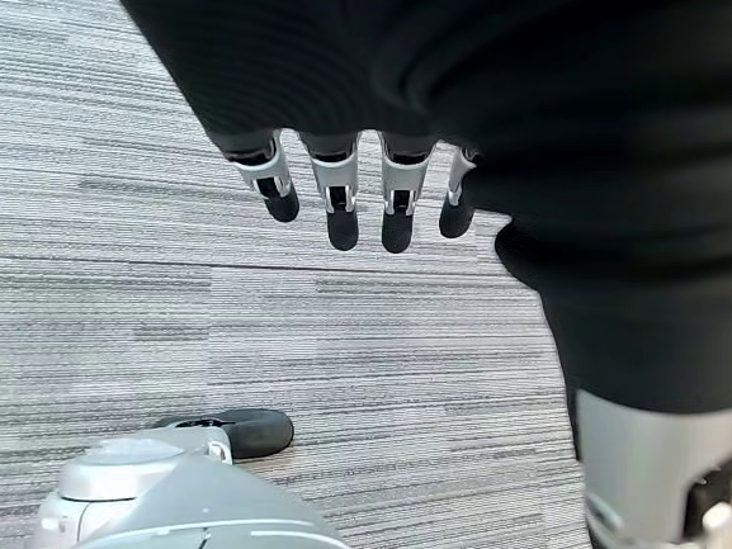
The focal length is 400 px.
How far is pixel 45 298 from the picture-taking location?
0.52m

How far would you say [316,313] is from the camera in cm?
59.7

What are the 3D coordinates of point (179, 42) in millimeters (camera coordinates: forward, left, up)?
(67, 30, 37)

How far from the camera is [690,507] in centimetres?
6.5

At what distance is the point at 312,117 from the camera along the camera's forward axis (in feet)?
0.25

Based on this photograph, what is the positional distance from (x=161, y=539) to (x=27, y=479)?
497mm

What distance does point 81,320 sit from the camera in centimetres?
52.4

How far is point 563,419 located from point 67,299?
80.3 centimetres

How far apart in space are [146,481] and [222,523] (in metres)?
0.14

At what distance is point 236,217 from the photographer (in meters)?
0.60

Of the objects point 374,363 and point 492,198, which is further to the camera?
point 374,363

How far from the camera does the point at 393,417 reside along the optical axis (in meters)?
0.60

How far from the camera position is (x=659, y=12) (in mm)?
37

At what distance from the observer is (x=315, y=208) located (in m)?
0.63

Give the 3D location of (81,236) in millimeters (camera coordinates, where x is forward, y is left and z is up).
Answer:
(544, 374, 49)

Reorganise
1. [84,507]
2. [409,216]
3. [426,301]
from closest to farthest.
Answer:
[409,216] → [84,507] → [426,301]

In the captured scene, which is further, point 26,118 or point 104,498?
point 26,118

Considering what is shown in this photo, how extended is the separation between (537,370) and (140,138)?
739mm

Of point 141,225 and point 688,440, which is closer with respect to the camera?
point 688,440

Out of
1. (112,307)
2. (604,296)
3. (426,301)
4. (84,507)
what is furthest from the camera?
(426,301)

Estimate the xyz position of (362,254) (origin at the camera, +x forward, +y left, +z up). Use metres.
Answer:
(0.637, 0.006, 0.032)

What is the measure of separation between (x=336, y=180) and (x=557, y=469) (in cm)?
74.0

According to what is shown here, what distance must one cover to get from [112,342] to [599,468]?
59.2cm
